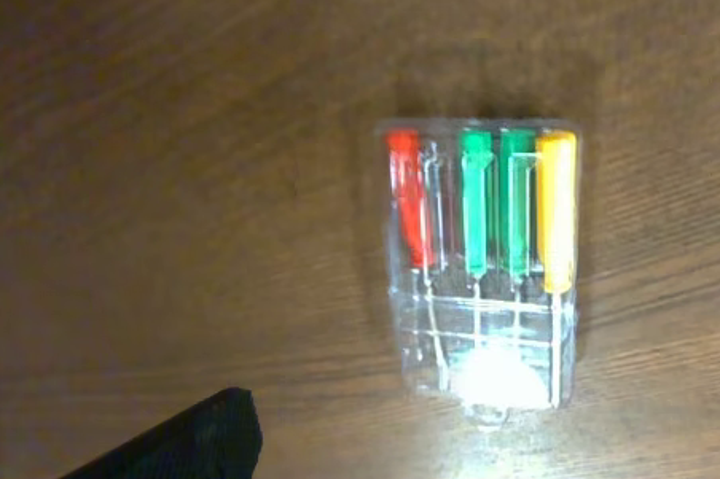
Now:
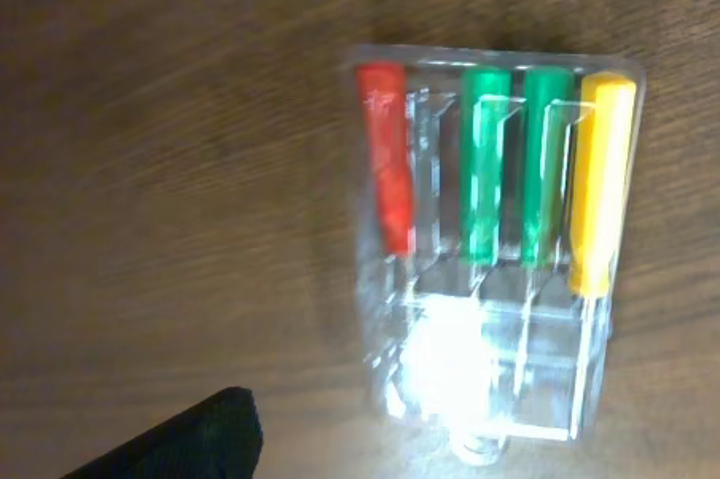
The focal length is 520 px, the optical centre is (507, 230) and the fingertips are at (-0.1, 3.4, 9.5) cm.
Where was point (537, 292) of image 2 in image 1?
[518, 292]
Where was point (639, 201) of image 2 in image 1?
[595, 222]
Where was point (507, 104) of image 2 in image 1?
[483, 157]
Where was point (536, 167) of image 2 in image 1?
[508, 201]
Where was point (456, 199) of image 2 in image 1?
[455, 226]
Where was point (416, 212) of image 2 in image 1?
[428, 236]
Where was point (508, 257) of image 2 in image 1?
[494, 267]
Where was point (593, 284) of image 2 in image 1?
[557, 283]
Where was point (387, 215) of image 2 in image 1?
[408, 239]
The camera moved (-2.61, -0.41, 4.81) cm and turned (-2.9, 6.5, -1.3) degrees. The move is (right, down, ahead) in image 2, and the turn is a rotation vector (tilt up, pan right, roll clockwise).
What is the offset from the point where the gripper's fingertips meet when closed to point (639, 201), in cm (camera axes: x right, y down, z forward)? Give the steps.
Same point in image 1: (595, 222)
Lens distortion: small
Corrected for the turn = (595, 222) rotated by (2.9, -6.5, 1.3) degrees = (536, 197)
Parallax in x = 536 - 639 = -103 px
Pixels from centre = 536 - 507 = 29 px
Depth = (focal length × move right - pixels from centre × move ahead) / parallax = (520 × (-2.61) - 29 × 4.81) / (-103) = (-1357.2 - 139.49) / (-103) = -1496.69 / (-103) = 14.5 cm
Right of the camera = (x - centre x) × depth / focal length = (639 - 507) × 14.5 / 520 = 3.7 cm
Down from the camera = (y - centre y) × depth / focal length = (201 - 230) × 14.5 / 520 = -0.8 cm
Offset = (right, down, depth) - fingertips = (3.7, -0.8, 14.5) - (-0.1, 3.4, 9.5) = (3.8, -4.2, 5.0) cm
If I closed now, would that point be between the fingertips? no
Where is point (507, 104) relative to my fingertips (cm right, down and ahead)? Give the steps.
Same point in image 1: (483, 157)
Lens distortion: small
Corrected for the turn = (483, 157) rotated by (2.9, -6.5, 1.3) degrees = (425, 128)
Parallax in x = 425 - 507 = -82 px
Pixels from centre = 425 - 507 = -82 px
Depth = (focal length × move right - pixels from centre × move ahead) / parallax = (520 × (-2.61) - (-82) × 4.81) / (-82) = (-1357.2 - (-394.42)) / (-82) = -962.78 / (-82) = 11.7 cm
Right of the camera = (x - centre x) × depth / focal length = (507 - 507) × 11.7 / 520 = 0.0 cm
Down from the camera = (y - centre y) × depth / focal length = (104 - 230) × 11.7 / 520 = -2.8 cm
Offset = (right, down, depth) - fingertips = (0.0, -2.8, 11.7) - (-0.1, 3.4, 9.5) = (0.1, -6.2, 2.2) cm
If I closed now, would that point be between the fingertips? no
